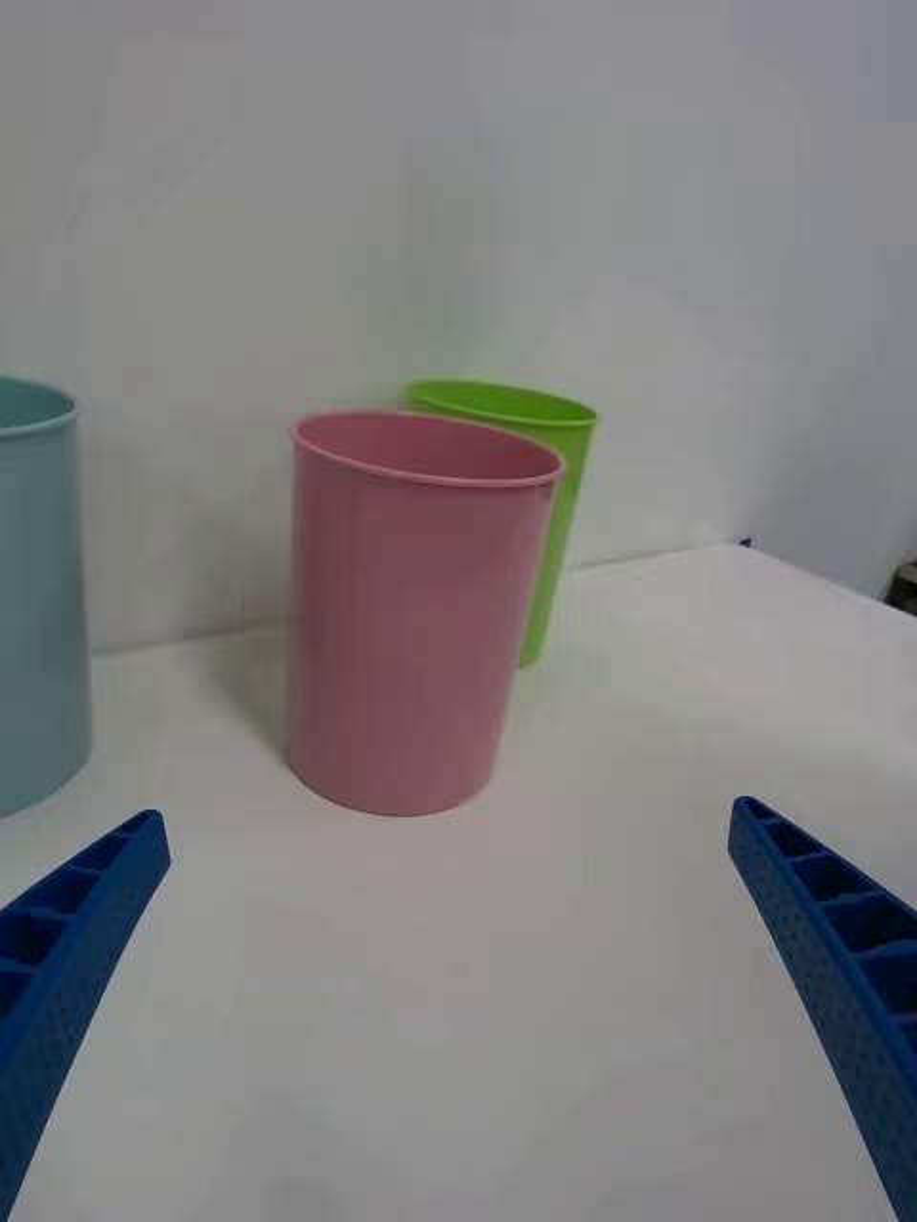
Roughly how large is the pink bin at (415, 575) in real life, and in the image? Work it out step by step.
Actual size ≈ 26.7 cm
Opposite edges: (421, 814), (428, 417)
Size in the image = √((428 - 421)² + (814 - 417)²) = 397 px
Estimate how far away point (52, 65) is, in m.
0.424
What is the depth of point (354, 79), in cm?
51.9
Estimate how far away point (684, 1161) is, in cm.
29.4
